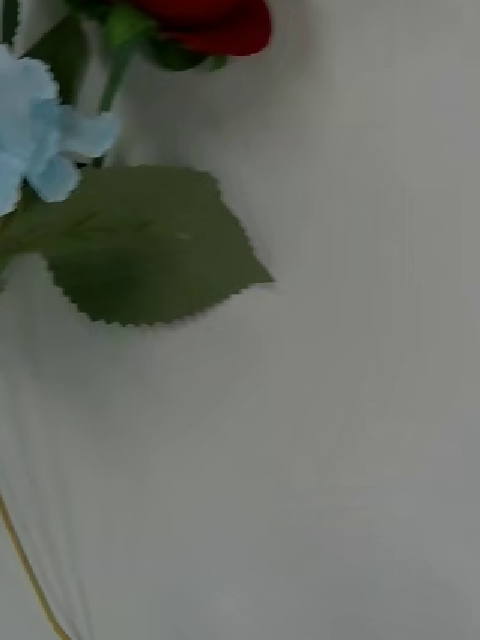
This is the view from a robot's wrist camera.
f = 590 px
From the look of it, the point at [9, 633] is 11.5 in from the camera.
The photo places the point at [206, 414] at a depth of 9.7 in.
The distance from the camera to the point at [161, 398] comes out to 9.9 in.
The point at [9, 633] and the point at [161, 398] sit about 5.8 in from each other.
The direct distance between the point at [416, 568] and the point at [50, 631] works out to 6.8 in.
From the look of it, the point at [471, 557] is 8.8 in from the camera.
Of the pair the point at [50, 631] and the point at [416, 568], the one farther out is the point at [50, 631].
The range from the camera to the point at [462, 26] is 7.9 in.
